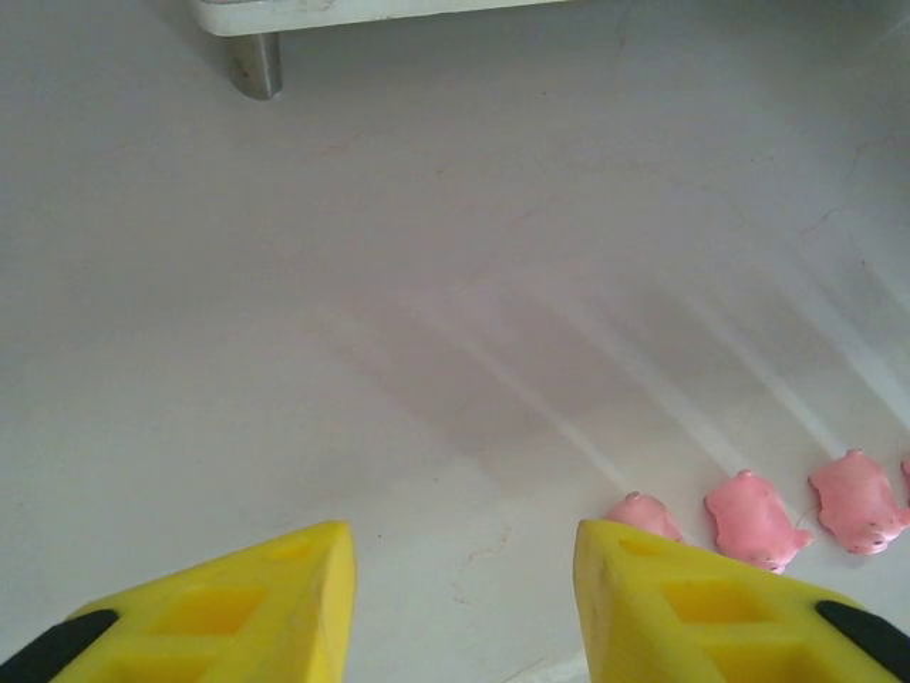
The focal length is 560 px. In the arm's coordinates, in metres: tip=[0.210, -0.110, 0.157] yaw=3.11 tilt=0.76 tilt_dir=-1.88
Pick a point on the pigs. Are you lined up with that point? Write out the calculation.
Pigs: at (752, 515)
Going straight down, the gripper lands at: (378, 519)
Error right in the image ≈ 0.160 m
Error up in the image ≈ -0.001 m
Image right, in the arm's axes = (cos(yaw), sin(yaw)) = (cos(3.11), sin(3.11)) = (-1.000, 0.032)
Image up, in the arm's axes = (-sin(yaw), cos(yaw)) = (-0.032, -1.000)
Move = error right * image right + error up * image up = 0.160 * (-1.000, 0.032) + (-0.001) * (-0.032, -1.000) = (-0.160, 0.006) m
New position = tip + move = (0.210, -0.110) + (-0.160, 0.006) = (0.050, -0.104) m
Distance to move = sqrt((-0.160)^2 + 0.006^2) = 0.160 m
Lined up (within 0.02 m)? 0.160 >= 0.02, so no
